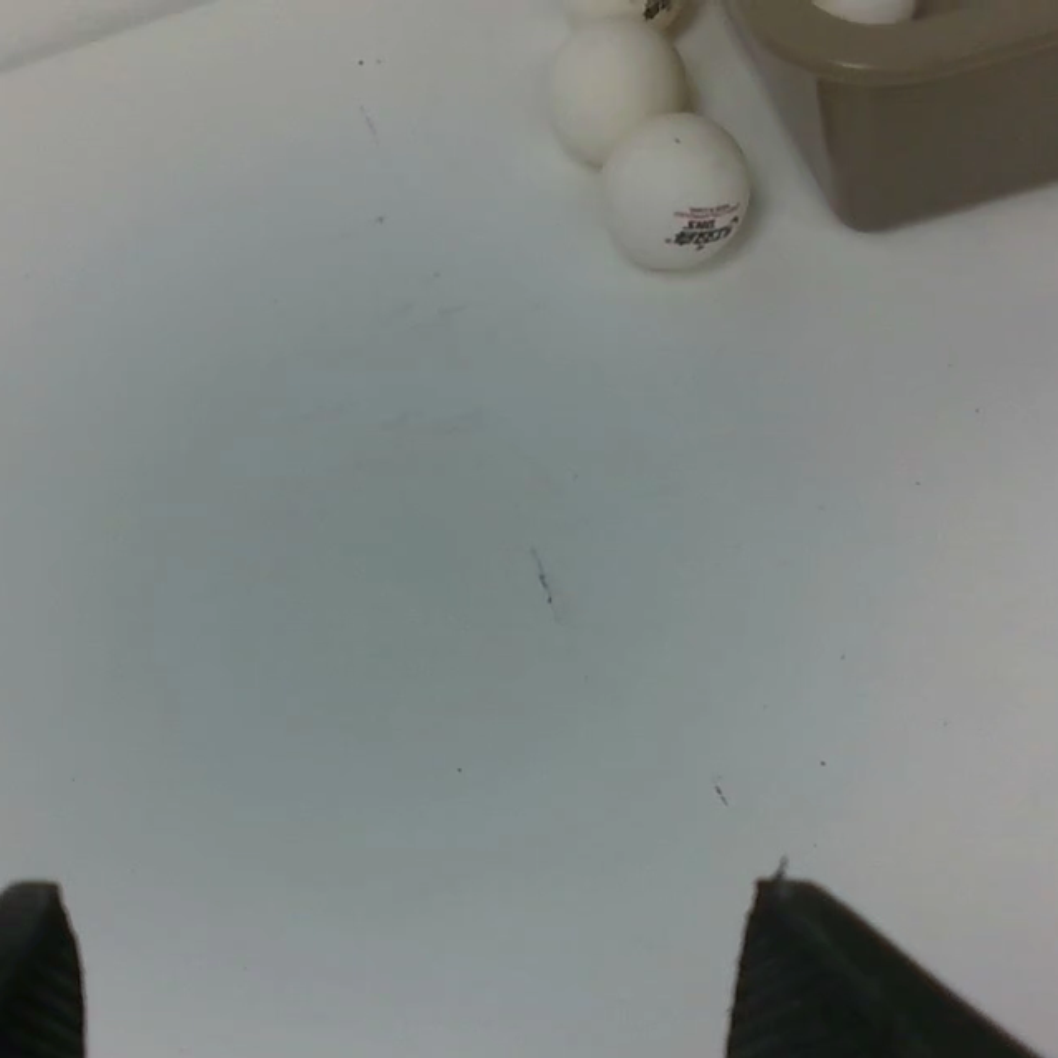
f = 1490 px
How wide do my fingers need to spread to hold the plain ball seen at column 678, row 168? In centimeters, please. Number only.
3.8
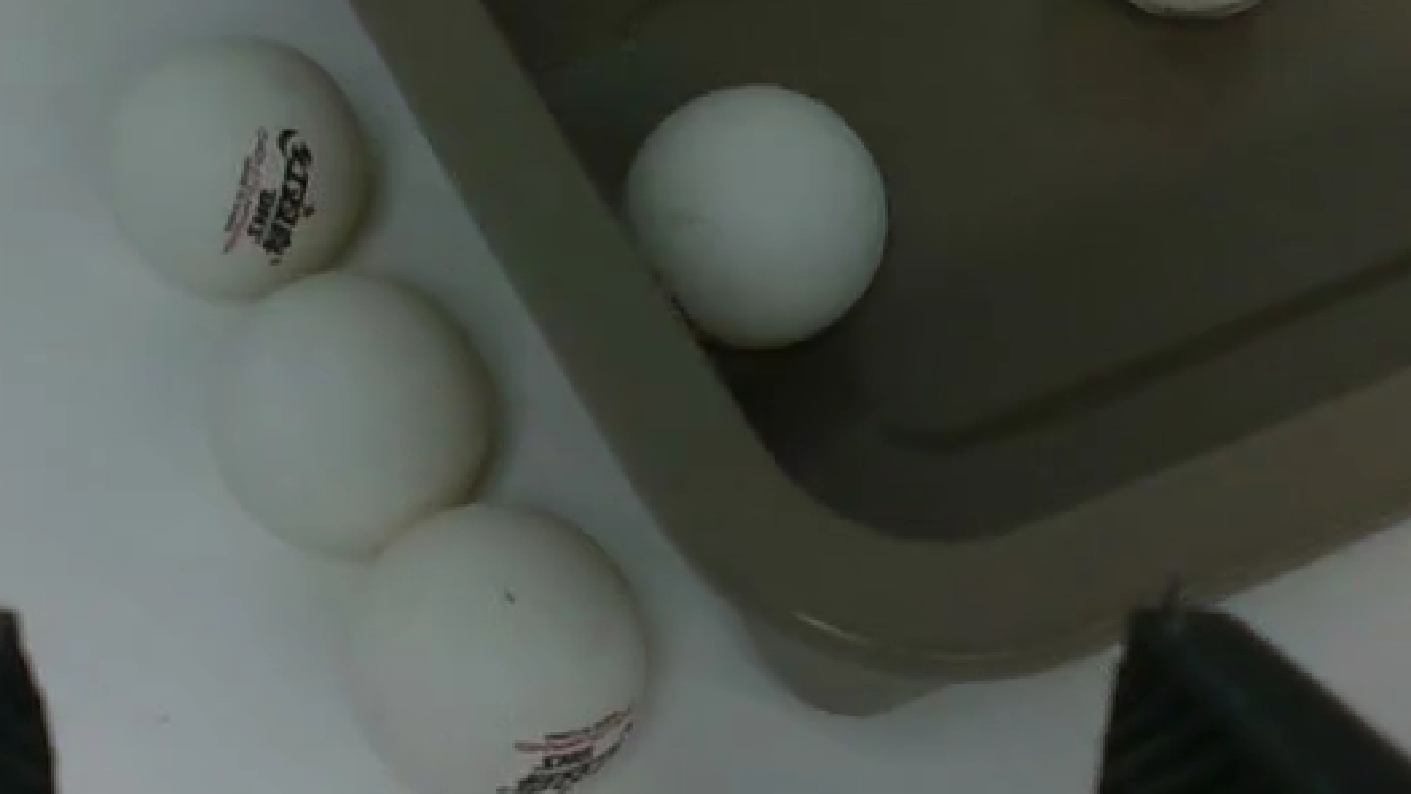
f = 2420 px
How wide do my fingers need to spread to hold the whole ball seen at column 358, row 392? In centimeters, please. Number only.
3.8
